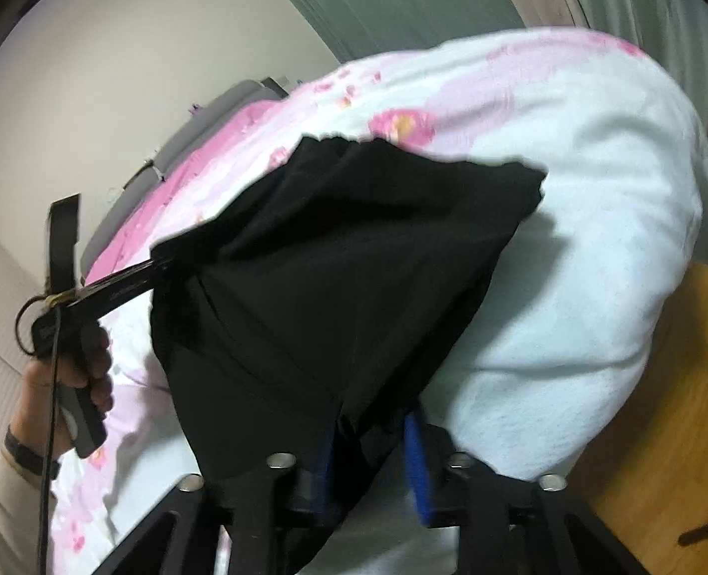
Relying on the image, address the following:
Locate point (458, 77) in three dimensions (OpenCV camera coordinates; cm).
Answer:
(12.0, -25.7, 29.0)

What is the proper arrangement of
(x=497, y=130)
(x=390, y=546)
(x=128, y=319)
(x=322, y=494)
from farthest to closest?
(x=128, y=319) > (x=497, y=130) > (x=390, y=546) > (x=322, y=494)

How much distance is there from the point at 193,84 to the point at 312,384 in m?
2.477

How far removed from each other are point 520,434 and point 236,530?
0.112m

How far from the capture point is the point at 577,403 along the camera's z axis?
0.101 m

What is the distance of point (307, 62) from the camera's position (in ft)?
6.411

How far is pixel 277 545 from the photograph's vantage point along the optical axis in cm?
4.7

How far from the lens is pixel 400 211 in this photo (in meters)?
0.176

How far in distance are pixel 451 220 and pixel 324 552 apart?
0.620 feet

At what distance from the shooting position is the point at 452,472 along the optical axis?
0.070 metres

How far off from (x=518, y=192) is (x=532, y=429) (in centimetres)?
11.8

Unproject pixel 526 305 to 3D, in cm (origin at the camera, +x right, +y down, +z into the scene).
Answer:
(8.3, 0.7, 13.2)

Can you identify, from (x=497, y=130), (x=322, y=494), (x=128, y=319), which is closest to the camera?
(x=322, y=494)

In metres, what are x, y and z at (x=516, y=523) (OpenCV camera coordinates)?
(0.043, 0.062, 0.055)

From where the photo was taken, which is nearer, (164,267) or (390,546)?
(390,546)

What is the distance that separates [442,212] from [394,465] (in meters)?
0.135

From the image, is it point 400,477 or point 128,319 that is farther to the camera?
point 128,319

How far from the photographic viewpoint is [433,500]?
2.44 inches

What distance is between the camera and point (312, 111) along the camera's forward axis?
50.8 centimetres

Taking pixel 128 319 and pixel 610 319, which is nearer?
pixel 610 319

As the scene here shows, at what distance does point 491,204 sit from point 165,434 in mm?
298

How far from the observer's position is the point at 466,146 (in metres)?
0.215

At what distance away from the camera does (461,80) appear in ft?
0.923
